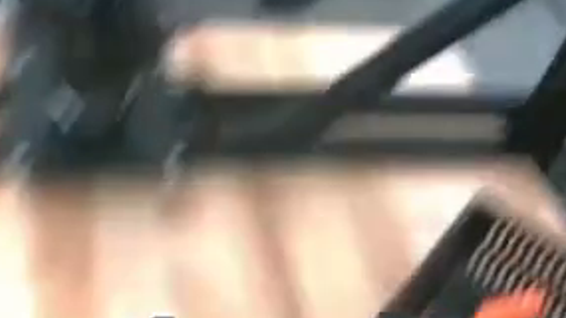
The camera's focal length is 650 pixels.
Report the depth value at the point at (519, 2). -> Close to 43.8 centimetres.
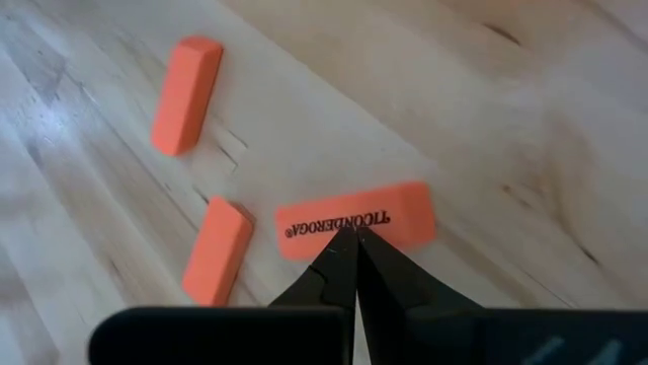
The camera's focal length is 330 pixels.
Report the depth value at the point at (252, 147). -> Close to 15.1 centimetres.
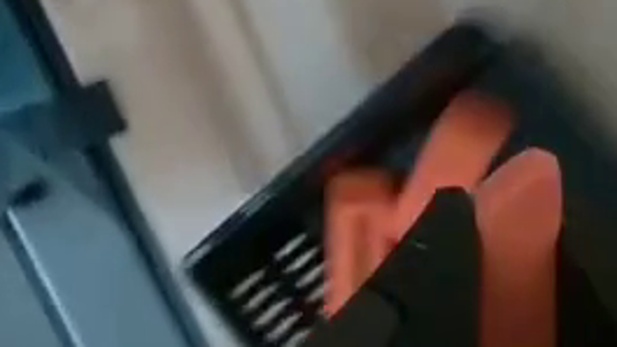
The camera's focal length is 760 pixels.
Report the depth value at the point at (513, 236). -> Close to 8.7 centimetres.
